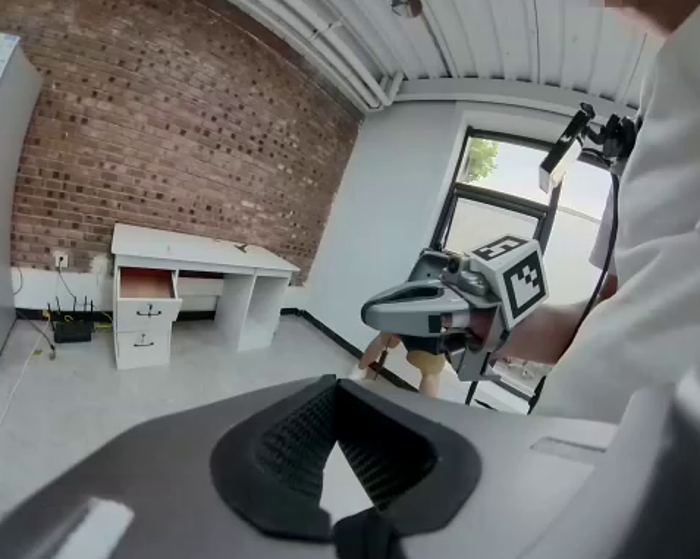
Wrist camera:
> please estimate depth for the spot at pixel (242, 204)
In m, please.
Approx. 1.70m.
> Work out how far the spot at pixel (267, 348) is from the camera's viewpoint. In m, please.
Approx. 1.80m.
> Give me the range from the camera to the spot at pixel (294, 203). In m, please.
Approx. 2.10m.
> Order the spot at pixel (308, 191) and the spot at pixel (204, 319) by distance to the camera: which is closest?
The spot at pixel (204, 319).
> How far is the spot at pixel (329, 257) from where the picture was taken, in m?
Approx. 2.53m.
